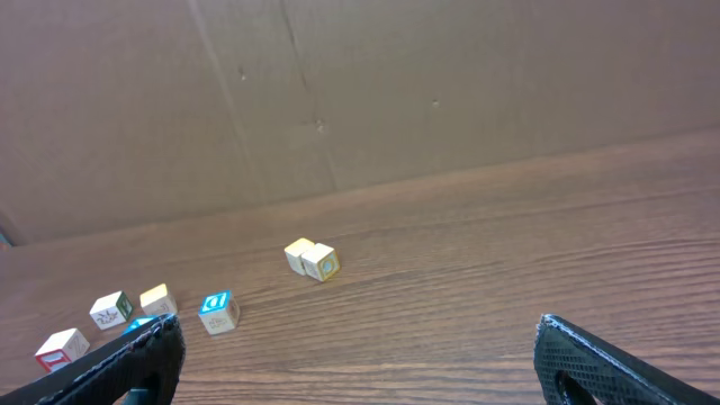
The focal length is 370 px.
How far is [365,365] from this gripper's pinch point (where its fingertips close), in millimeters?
235

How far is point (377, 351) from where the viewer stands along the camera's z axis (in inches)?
12.43

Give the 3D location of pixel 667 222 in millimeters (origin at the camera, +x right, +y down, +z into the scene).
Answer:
(316, 22, 367)

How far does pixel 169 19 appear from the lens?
56.4cm

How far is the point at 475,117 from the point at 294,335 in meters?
0.414

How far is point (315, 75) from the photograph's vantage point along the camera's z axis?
57.3 cm

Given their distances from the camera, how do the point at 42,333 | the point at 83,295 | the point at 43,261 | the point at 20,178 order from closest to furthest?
1. the point at 42,333
2. the point at 83,295
3. the point at 43,261
4. the point at 20,178

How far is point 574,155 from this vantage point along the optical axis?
0.543 m

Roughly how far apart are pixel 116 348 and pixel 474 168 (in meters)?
0.581

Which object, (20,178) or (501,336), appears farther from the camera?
(20,178)

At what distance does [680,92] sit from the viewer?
0.508 metres

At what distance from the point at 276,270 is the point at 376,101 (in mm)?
301

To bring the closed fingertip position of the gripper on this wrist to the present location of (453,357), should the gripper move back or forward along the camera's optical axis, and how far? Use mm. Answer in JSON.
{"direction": "forward", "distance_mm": 196}

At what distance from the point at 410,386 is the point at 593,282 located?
18.8 centimetres

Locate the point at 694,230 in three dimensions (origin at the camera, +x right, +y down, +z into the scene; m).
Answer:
(0.325, 0.028, 0.348)

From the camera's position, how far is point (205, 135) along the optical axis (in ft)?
2.123

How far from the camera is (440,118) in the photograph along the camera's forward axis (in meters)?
0.573

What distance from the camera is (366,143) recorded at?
23.96 inches

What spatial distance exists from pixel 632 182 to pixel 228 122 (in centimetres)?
60.1

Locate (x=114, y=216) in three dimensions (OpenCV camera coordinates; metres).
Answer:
(-0.518, 0.033, 0.773)

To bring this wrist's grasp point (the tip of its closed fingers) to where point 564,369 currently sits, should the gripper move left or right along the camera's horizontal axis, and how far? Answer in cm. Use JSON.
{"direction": "right", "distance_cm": 4.7}

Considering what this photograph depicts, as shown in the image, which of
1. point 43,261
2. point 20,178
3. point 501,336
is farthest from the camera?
point 20,178

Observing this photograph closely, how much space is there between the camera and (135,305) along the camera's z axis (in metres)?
0.479

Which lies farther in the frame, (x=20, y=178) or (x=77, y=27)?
(x=20, y=178)

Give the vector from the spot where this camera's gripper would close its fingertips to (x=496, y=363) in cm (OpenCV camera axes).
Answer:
(10.7, 9.0, 18.2)

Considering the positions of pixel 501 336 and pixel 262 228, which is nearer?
pixel 501 336

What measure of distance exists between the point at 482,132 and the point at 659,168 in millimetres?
230
